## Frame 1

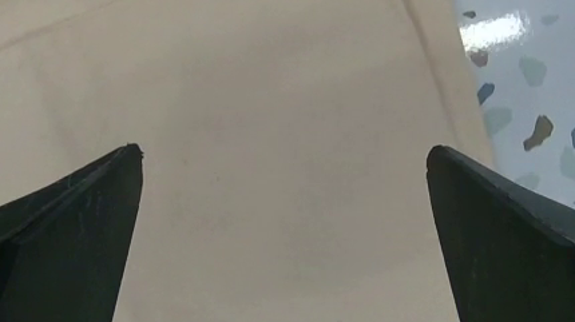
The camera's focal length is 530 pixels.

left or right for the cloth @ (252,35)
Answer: left
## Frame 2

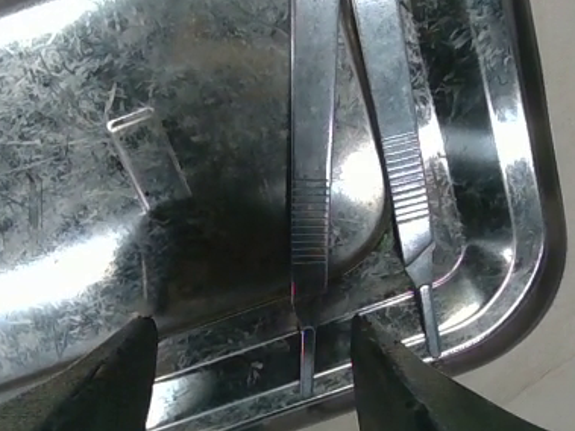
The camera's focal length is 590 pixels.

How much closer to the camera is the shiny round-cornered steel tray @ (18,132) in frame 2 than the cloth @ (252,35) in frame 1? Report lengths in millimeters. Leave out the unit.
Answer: 139
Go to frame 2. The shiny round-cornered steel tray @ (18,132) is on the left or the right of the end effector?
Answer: left
